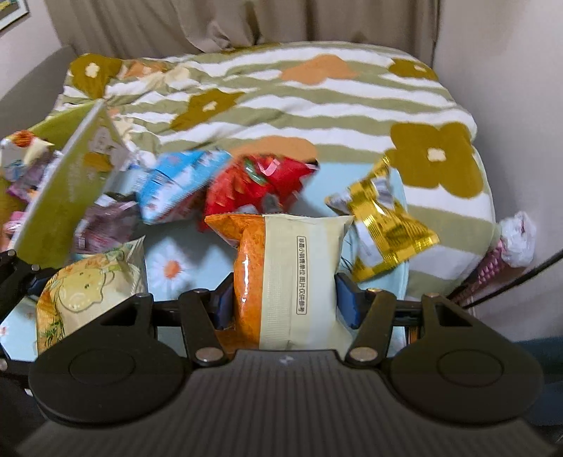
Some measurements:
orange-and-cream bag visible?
Yes.
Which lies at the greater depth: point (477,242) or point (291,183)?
point (477,242)
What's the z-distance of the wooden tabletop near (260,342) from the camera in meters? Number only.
Wooden tabletop not found.
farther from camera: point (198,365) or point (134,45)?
point (134,45)
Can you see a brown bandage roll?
No.
